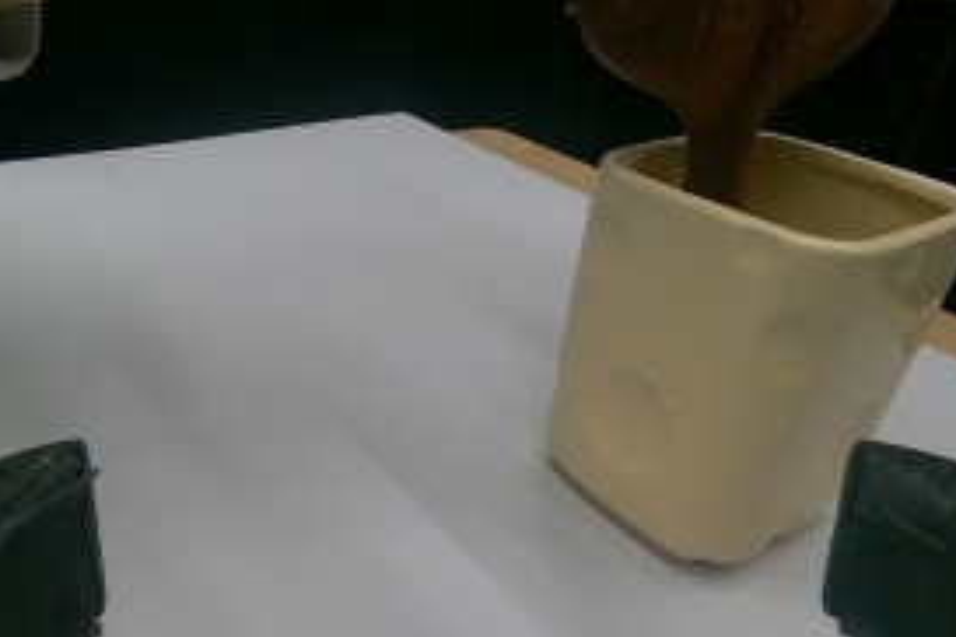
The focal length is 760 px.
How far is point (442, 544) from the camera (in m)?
0.241
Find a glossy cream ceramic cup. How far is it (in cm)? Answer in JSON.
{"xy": [751, 313], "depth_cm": 18.4}
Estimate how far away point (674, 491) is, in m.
0.222
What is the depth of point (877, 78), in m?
1.665
